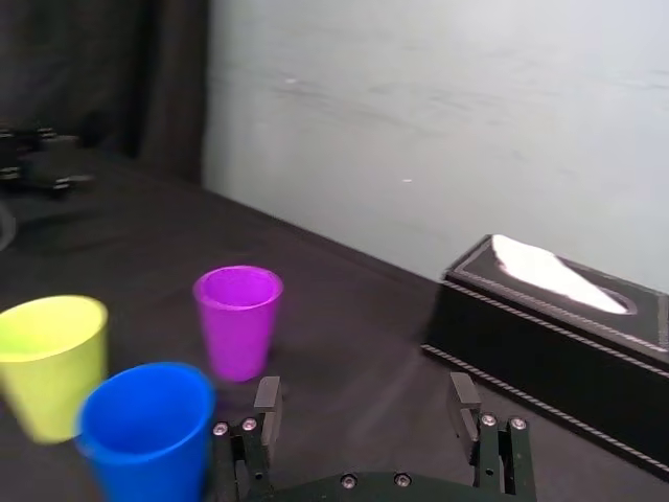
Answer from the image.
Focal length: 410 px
purple cup in frame: Yes
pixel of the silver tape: No silver tape in view
distance camera to the blue cup at column 146, row 429: 24.9 cm
the yellow-green cup at column 50, row 362 depth from viewpoint: 23.6 cm
